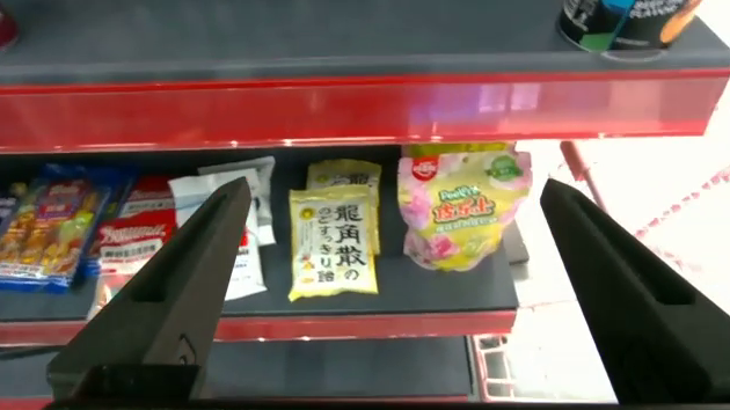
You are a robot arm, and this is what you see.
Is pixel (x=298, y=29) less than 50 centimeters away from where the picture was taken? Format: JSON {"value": true}
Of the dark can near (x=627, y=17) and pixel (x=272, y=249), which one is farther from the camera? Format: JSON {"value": "pixel (x=272, y=249)"}
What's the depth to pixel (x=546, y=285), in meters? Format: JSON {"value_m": 1.124}
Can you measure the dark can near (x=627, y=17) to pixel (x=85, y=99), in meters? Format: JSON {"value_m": 0.299}
